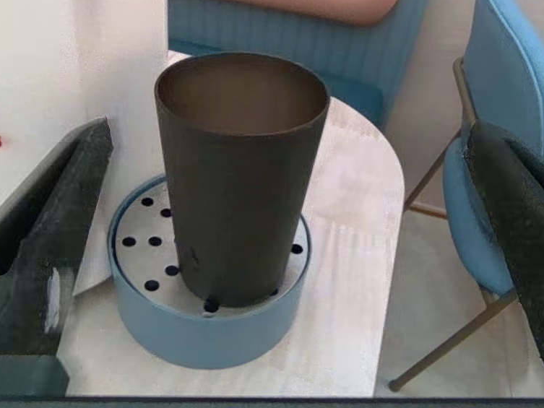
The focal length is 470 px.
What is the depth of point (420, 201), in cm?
150.5
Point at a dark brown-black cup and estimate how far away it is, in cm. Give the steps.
Pixel: (242, 102)
Edge pixels: (236, 53), (269, 295)
Size in the image = √((269 - 236)² + (295 - 53)²) = 244 px
Physical size ≈ 13.9 cm
Depth = focal length · physical size / size in the image = 470 · 13.9 / 244 = 26.8 cm
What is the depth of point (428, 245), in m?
1.43
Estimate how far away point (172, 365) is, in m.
0.28
